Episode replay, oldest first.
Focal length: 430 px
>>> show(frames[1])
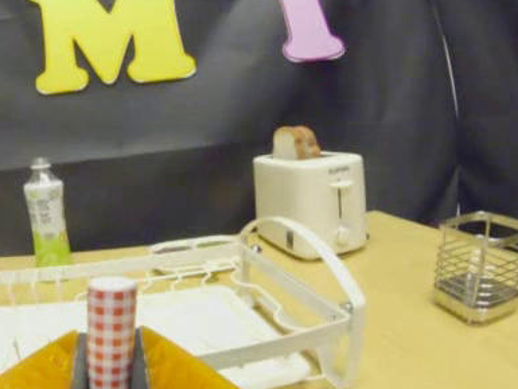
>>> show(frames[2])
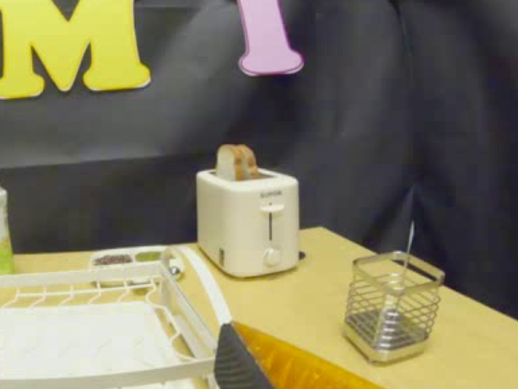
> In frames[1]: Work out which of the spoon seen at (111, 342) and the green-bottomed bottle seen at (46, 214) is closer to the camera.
The spoon, I think.
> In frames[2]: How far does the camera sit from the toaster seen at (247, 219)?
The toaster seen at (247, 219) sits about 25.9 inches away.
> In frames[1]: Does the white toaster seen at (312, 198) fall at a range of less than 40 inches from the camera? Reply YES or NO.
YES.
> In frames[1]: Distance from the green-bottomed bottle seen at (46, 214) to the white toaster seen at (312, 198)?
Roughly 15.7 inches in a straight line.
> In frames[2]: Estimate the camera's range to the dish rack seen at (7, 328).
About 17.0 inches from the camera.
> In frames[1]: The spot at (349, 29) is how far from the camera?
That's 40.5 inches.
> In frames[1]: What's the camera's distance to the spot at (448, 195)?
It's roughly 45.8 inches from the lens.
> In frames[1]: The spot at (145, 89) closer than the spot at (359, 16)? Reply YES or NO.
YES.
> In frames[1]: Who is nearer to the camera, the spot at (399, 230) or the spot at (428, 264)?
The spot at (428, 264) is nearer the lens.
